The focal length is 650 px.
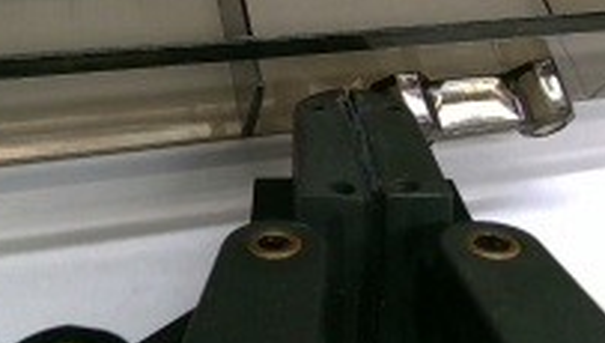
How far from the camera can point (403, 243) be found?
0.073 metres

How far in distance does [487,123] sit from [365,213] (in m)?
0.037

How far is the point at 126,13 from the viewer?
0.399 ft

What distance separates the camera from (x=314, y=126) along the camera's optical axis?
0.086 meters

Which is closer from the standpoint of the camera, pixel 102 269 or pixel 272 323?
pixel 272 323

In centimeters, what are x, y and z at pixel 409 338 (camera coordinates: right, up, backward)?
(1.2, -1.9, -7.4)

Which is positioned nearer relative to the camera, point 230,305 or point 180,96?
point 230,305

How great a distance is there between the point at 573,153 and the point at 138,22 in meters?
0.090

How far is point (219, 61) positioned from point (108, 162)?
37 mm

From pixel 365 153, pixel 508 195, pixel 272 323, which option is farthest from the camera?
pixel 508 195

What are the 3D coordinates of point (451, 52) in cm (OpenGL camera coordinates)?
(2.2, 1.8, -9.7)

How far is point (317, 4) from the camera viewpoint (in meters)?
0.131

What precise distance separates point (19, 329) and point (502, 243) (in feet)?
0.236

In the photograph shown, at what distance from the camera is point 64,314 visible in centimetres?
10.0

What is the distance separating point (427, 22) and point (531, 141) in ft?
0.107

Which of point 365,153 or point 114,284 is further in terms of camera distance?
point 114,284

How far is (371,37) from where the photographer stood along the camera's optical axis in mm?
90

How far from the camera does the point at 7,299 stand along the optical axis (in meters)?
0.099

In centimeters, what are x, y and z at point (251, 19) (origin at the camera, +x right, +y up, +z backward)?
(-1.0, 3.0, -12.7)

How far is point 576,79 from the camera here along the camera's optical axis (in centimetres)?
11.4

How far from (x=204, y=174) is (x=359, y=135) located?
0.109 feet

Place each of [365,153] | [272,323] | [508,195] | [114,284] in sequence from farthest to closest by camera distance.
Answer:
[508,195] > [114,284] > [365,153] > [272,323]

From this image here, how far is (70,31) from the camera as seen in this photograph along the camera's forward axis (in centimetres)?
11.8
